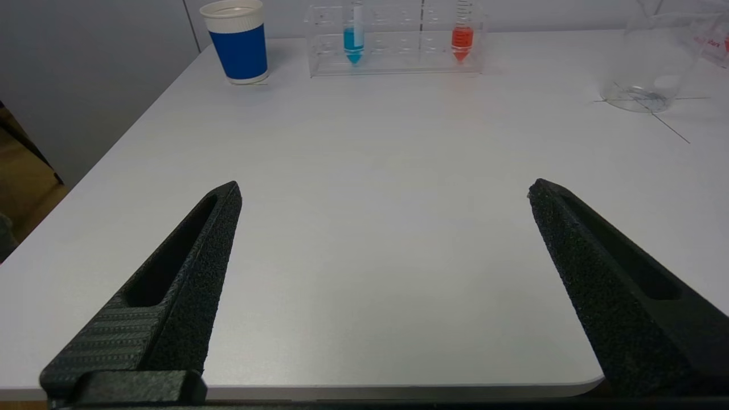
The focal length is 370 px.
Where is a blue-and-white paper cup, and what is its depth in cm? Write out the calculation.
Location: (246, 53)
Endpoints: (213, 43), (264, 39)
Span in pixels = √((264 − 213)² + (43 − 39)²) = 51 px
True span ≈ 6.3 cm
Depth = focal length × true span / span in pixels = 370 × 6.3 / 51 = 45.7 cm
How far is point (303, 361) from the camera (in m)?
0.215
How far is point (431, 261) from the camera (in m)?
0.266
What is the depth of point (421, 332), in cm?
22.5
